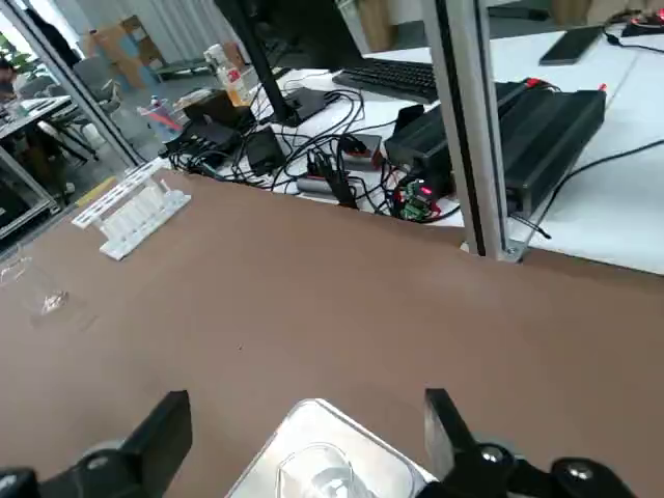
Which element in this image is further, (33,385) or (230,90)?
(230,90)

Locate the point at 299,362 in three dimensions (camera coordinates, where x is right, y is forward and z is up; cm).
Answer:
(-4.2, 49.5, -13.8)

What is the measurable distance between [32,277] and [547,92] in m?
1.028

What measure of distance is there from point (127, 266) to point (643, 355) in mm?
850

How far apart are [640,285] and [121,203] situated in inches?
36.11

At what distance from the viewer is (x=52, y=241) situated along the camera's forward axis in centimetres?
106.8

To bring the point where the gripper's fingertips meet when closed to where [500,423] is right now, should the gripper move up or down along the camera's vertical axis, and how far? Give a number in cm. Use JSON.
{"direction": "down", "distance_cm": 10.4}

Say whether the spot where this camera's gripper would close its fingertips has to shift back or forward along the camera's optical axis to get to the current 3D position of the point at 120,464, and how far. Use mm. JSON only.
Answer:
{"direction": "back", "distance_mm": 60}

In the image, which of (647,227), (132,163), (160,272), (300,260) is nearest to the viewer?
(647,227)

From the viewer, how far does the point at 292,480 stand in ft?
1.158

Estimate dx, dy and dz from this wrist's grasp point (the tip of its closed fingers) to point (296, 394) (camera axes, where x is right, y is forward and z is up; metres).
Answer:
(-0.034, 0.308, -0.112)

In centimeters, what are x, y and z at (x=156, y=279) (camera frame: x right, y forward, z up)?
(-33.2, 74.9, -5.4)

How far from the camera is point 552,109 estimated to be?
619mm

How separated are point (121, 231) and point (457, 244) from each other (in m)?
0.717

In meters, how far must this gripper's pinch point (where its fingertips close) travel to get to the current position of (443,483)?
0.082

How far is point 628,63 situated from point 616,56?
4.3 cm

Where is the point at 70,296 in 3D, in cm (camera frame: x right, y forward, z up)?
(-54.1, 81.9, -9.4)

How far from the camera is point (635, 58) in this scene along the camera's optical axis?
2.460 feet

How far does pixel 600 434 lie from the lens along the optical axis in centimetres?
33.3

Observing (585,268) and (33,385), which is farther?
(33,385)

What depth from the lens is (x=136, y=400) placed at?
0.544m

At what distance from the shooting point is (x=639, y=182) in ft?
1.744

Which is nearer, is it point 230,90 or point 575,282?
point 575,282

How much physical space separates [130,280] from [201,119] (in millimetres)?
580

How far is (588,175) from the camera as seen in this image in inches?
22.62

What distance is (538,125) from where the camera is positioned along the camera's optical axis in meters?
0.602

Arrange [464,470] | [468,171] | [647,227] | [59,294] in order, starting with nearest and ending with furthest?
[464,470] < [468,171] < [647,227] < [59,294]
